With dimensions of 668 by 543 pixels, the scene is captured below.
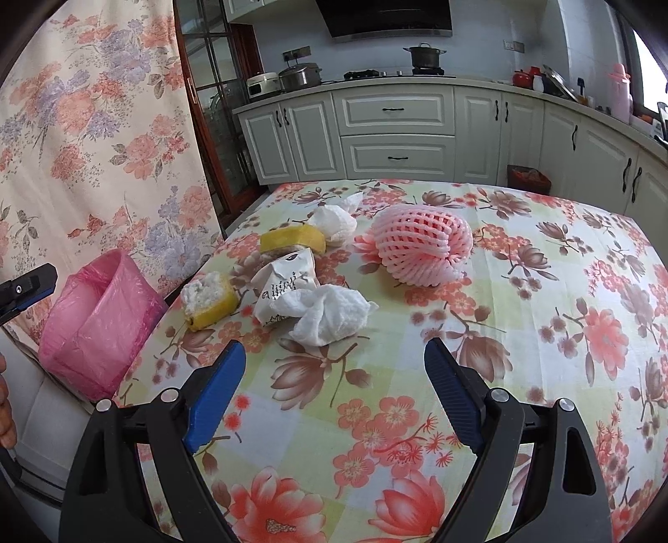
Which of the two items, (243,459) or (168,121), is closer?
(243,459)

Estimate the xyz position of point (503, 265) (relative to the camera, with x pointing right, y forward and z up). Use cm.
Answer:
(18.8, 24.4, 1.2)

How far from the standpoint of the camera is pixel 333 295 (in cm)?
20.2

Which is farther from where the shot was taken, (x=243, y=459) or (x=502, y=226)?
(x=502, y=226)

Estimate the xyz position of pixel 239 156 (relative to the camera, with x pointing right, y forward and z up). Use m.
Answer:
(-0.828, 1.941, 1.027)

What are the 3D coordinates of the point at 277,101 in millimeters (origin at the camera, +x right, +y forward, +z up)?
(-396, 1420, 1182)

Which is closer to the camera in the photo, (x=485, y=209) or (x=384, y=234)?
(x=384, y=234)

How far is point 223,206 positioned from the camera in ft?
6.114

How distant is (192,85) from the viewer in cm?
120.5

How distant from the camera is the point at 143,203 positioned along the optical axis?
46.8cm

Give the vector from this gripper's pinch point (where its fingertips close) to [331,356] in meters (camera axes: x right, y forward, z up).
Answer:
(-0.004, 0.082, -0.031)

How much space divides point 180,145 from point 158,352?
22.02 inches

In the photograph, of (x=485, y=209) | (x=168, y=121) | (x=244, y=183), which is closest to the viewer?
(x=485, y=209)

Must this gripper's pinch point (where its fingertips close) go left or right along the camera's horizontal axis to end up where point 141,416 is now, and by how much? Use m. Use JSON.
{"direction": "left", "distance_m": 0.065}

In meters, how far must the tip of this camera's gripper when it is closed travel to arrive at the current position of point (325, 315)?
0.071

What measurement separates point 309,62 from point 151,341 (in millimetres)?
2244

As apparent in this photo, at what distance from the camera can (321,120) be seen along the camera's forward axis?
1454 mm

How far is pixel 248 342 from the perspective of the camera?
23.7 centimetres

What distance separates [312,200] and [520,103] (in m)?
1.477

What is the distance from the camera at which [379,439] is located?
0.153m

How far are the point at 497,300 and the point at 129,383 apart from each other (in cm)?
41.8

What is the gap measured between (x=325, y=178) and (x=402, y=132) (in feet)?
2.136

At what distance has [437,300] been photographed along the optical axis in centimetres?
23.0

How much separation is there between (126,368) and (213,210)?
0.551 metres

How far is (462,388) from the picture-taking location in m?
0.075

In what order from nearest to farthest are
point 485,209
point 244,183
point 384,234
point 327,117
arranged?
point 384,234 < point 485,209 < point 327,117 < point 244,183

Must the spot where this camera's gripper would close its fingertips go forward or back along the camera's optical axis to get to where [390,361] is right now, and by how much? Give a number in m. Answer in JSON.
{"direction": "forward", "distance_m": 0.068}
